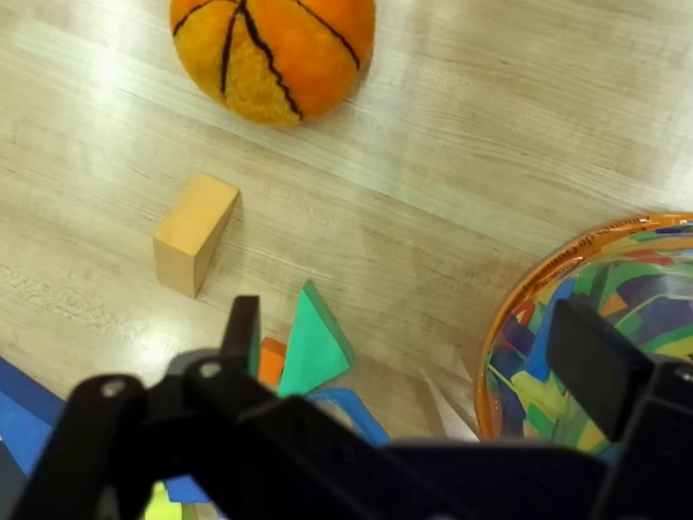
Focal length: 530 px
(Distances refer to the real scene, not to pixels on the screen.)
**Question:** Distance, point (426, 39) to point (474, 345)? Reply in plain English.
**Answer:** Somewhere around 0.242 m.

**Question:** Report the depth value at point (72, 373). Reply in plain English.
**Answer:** I'd say 0.479 m.

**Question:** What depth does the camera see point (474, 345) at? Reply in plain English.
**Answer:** Point (474, 345) sits about 0.441 m away.

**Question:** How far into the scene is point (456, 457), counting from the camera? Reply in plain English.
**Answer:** That's 0.093 m.

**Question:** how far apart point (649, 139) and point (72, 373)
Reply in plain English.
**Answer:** Best guess: 0.518 m.

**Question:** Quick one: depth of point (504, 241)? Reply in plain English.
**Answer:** 0.423 m or so.

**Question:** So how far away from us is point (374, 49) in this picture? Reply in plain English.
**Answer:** Somewhere near 0.404 m.

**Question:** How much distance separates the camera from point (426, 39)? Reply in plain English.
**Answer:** Around 0.400 m.

